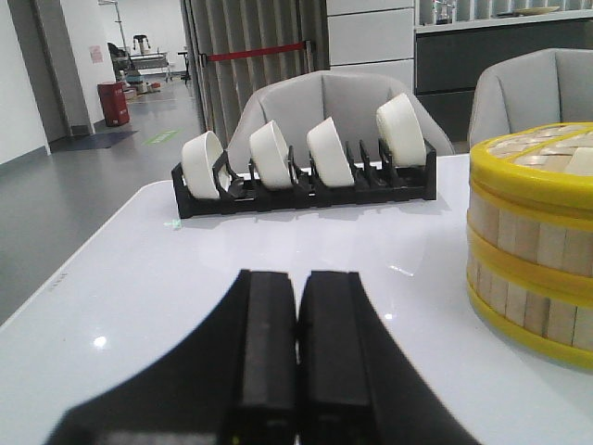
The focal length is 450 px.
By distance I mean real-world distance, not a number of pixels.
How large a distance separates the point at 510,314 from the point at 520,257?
0.185ft

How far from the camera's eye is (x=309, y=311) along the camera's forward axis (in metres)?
0.105

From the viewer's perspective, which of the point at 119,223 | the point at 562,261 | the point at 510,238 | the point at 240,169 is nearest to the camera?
the point at 562,261

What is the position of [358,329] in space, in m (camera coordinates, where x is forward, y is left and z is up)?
(0.097, -0.013, -0.027)

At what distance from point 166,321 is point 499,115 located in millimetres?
874

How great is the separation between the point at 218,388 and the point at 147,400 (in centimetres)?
1.1

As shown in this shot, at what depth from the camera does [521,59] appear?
106.8 cm

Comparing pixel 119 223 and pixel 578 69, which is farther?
pixel 578 69

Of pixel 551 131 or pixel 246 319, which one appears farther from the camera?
pixel 551 131

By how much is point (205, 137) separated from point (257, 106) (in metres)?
0.325

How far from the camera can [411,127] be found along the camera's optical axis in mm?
672

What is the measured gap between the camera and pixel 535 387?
0.338 m

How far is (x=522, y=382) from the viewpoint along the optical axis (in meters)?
0.344

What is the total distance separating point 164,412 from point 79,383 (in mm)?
377

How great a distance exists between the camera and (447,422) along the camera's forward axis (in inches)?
2.80

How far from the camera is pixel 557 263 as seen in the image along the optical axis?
33.6cm

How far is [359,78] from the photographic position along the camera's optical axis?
105.4 centimetres

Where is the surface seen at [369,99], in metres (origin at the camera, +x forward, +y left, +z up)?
(1.042, -0.165, 0.234)

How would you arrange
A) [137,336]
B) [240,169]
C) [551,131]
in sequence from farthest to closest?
1. [240,169]
2. [137,336]
3. [551,131]

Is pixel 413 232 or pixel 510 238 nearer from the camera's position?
pixel 510 238

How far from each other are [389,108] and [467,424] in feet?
1.591

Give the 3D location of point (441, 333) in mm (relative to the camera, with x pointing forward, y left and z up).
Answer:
(405, -128, -116)

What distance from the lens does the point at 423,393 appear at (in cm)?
7.9
